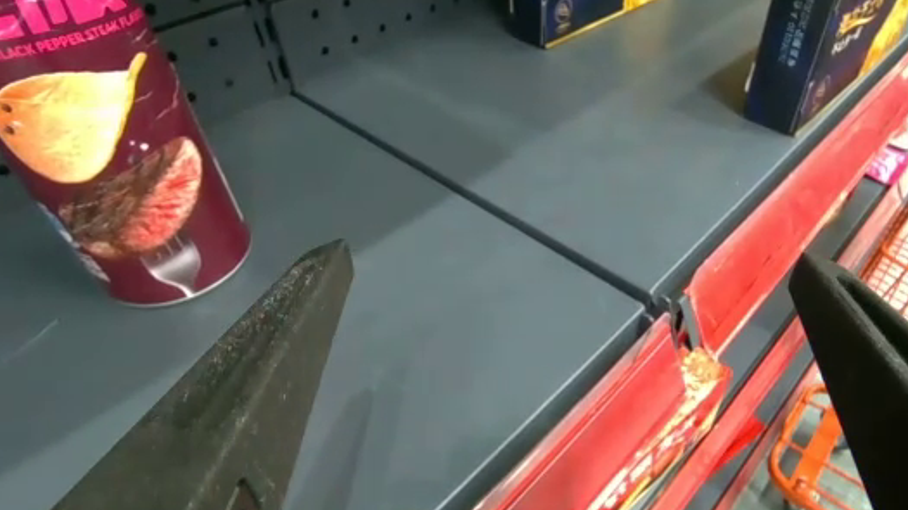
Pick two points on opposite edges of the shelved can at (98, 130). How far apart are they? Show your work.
Physical size ≈ 6.7 cm
Endpoints: (17, 179), (181, 81)
Size in the image = sqrt((181 - 17)^2 + (179 - 81)^2) = 191 px
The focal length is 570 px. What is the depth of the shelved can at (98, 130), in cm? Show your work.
Depth = focal length * physical size / size in the image = 570 * 6.7 / 191 = 20.0 cm
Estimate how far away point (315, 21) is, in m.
0.371
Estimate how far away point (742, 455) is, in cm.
106.0
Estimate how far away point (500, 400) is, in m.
0.213
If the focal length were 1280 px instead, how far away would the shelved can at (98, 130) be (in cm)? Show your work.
Depth = focal length * physical size / size in the image = 1280 * 6.7 / 191 = 44.9 cm
